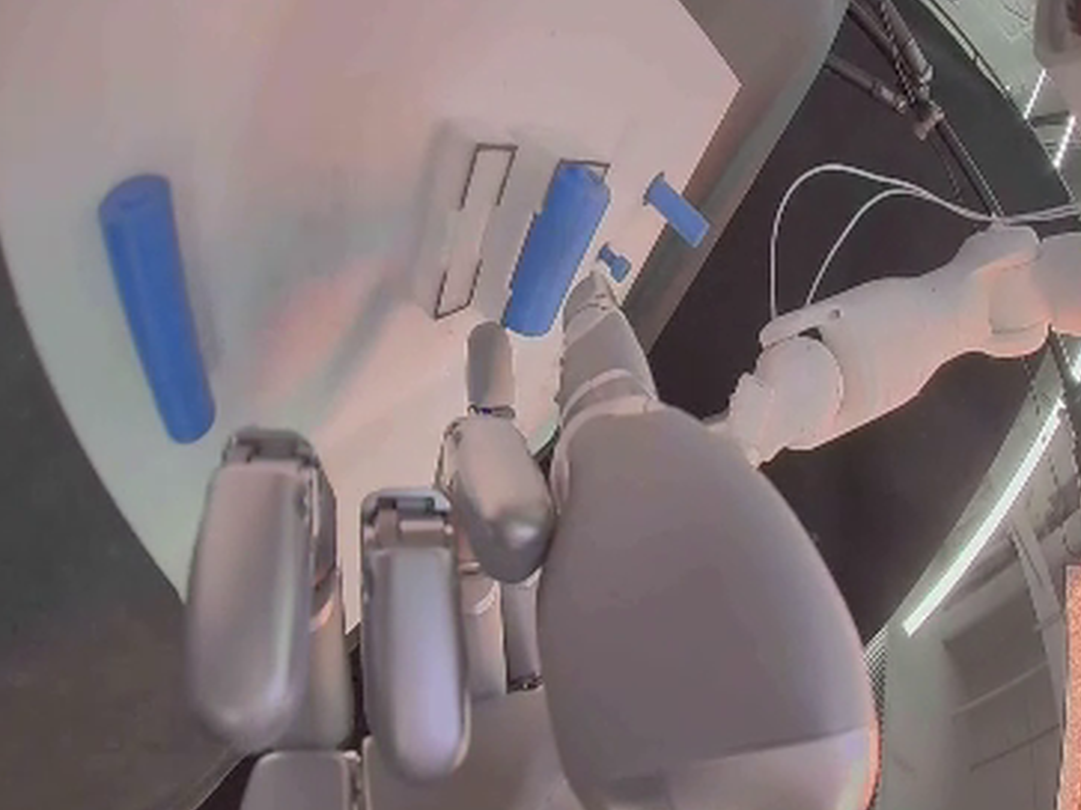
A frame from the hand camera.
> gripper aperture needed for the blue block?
around 23 mm
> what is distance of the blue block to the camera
around 147 mm
